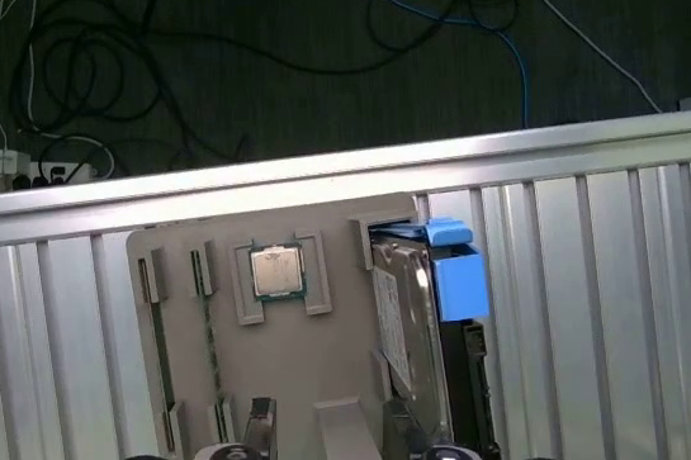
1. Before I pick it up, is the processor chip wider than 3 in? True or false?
false
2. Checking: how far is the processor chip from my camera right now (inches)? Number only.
13.6
